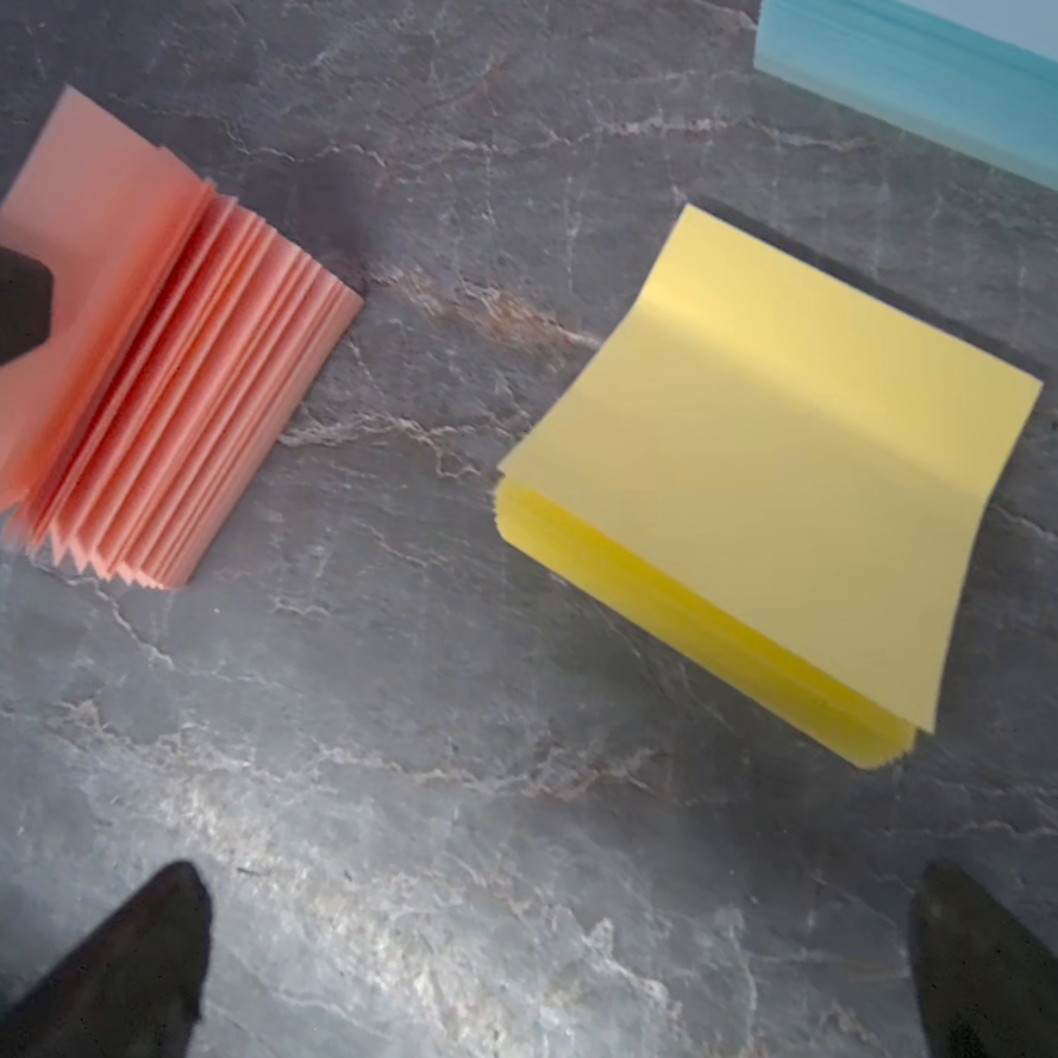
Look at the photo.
Is the thin curled yellow paper page at pixel (x=777, y=437) too wide to grasp if the fingers open to 0.16 m? Write 1 for yes and 0 for no.
0

Horizontal centring check: should the thin curled yellow paper page at pixel (x=777, y=437) move left or right, with the camera held still?
left

